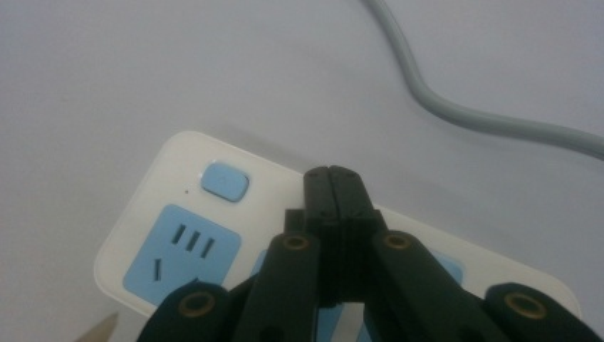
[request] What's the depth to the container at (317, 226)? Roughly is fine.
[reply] Not in view
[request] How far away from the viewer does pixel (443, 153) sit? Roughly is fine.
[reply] 6 in
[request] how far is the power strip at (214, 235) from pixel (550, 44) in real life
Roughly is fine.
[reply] 8 in
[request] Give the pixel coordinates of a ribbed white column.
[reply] No ribbed white column in this image
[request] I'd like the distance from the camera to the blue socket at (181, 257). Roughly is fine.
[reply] 4 in
